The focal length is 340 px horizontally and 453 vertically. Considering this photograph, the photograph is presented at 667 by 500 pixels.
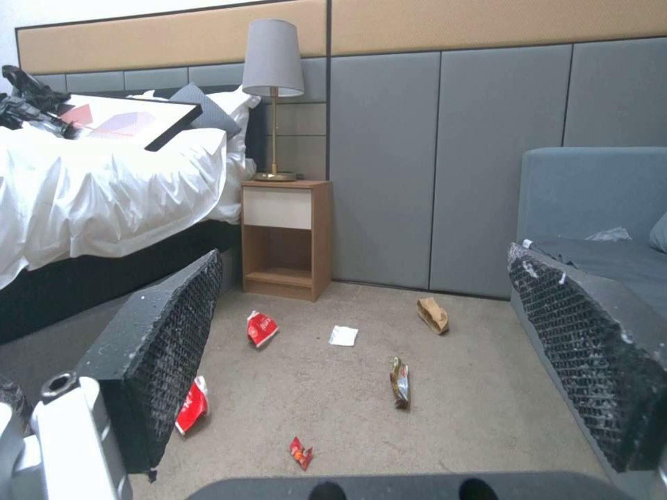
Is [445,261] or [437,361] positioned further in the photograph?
[445,261]

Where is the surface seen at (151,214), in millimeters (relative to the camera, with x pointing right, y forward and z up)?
(-560, 1040, 85)

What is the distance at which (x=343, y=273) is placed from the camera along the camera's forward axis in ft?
5.468

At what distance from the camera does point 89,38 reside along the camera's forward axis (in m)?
1.868

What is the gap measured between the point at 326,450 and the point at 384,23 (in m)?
1.307

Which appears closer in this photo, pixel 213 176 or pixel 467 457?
pixel 467 457

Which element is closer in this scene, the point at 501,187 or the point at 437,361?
the point at 437,361

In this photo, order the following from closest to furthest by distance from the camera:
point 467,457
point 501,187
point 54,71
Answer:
1. point 467,457
2. point 501,187
3. point 54,71

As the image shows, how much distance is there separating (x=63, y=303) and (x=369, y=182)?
1159mm

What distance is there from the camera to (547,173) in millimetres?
1177

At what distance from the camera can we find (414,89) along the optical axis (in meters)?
1.437

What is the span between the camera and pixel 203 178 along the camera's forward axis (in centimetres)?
122.0

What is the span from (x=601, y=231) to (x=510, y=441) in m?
0.739

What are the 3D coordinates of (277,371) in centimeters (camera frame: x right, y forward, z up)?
(-16.0, 96.3, -25.6)

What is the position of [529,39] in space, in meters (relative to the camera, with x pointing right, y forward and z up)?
(0.757, 1.301, 0.615)

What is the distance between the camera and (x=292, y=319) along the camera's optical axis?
4.184 feet

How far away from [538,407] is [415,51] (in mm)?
1115

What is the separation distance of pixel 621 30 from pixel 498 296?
0.848m

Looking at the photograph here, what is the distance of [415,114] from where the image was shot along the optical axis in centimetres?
145.2

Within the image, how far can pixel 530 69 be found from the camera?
1.291 m

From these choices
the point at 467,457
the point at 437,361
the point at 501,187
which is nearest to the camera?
the point at 467,457

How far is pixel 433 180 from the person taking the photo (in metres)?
1.470

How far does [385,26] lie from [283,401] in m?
1.226
